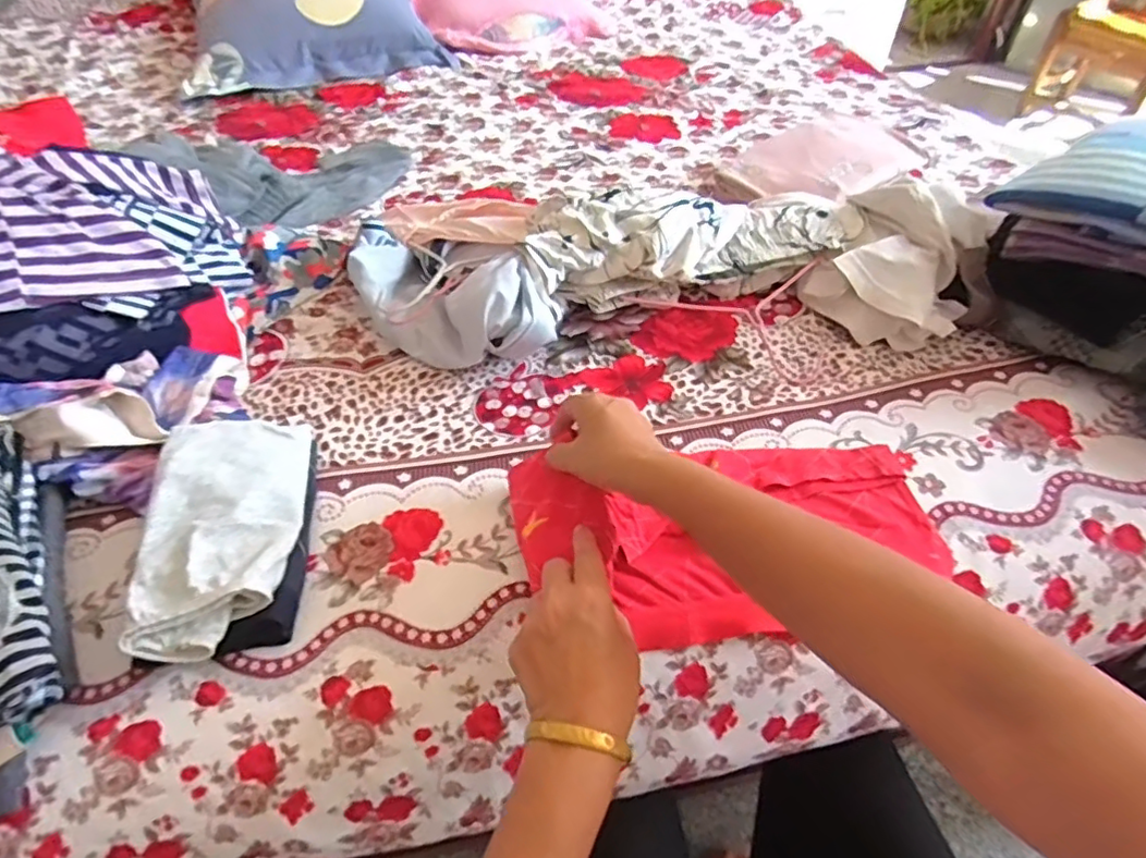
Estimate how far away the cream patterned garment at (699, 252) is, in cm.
71.9
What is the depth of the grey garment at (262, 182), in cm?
87.3
